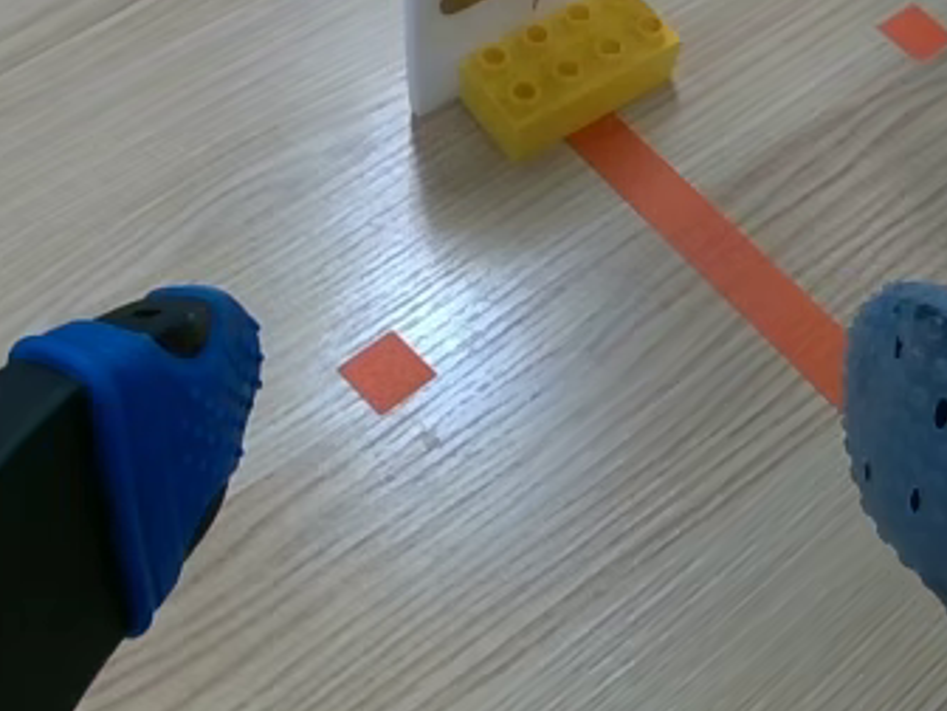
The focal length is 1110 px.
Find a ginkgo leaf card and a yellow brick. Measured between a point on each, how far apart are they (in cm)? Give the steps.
Ginkgo leaf card: pixel (531, 26), depth ≈ 33.7 cm
Yellow brick: pixel (545, 83), depth ≈ 33.0 cm
Offset in the image plane ≈ 1.9 cm
Depth offset = 33.7 − 33.0 = 0.7 cm
Total distance = √(offset in the image plane² + depth offset²) = √(1.9² + 0.7²) = 2.0 cm
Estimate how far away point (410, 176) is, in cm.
33.6
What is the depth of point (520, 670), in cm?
26.4
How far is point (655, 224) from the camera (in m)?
0.33
